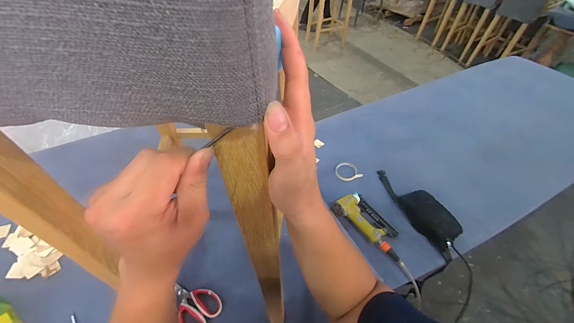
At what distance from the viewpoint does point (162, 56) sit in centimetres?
12.2

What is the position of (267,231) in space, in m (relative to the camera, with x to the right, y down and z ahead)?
(-0.024, 0.086, 0.299)

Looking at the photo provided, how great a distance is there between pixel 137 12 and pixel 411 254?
2.869 ft

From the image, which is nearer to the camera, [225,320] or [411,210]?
[225,320]

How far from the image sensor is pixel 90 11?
0.105 m

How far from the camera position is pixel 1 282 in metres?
0.681

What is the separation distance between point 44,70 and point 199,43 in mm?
87

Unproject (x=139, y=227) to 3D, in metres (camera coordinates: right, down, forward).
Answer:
(-0.105, 0.047, 0.172)

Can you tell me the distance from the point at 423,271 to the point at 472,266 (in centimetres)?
114.3

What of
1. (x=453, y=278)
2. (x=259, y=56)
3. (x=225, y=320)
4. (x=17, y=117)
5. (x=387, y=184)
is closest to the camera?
(x=259, y=56)

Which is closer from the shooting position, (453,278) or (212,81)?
(212,81)

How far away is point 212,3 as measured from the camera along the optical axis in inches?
4.20

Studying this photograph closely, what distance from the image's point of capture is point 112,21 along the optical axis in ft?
0.356

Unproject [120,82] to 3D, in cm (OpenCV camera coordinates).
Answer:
(-9.3, -4.4, 13.4)

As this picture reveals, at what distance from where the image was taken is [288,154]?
167 mm

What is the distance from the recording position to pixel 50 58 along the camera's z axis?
0.404 ft

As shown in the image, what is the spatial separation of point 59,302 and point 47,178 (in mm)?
607

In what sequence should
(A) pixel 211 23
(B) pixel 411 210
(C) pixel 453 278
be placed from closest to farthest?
(A) pixel 211 23, (B) pixel 411 210, (C) pixel 453 278

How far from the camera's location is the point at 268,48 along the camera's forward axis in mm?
143

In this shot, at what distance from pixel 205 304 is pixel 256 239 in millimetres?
447

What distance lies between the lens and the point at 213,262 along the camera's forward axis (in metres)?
0.692

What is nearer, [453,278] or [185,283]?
[185,283]

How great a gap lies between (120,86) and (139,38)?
0.037m
